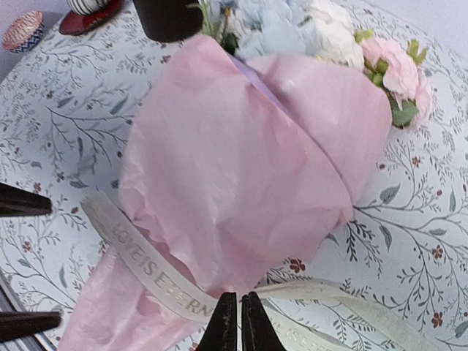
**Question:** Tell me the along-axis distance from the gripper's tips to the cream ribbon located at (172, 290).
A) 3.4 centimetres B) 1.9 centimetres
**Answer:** A

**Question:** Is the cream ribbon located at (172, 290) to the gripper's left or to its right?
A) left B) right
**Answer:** A

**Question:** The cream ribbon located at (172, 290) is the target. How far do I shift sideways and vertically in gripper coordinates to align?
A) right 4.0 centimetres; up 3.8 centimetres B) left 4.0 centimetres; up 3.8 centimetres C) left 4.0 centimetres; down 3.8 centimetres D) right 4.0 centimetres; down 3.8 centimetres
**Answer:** C

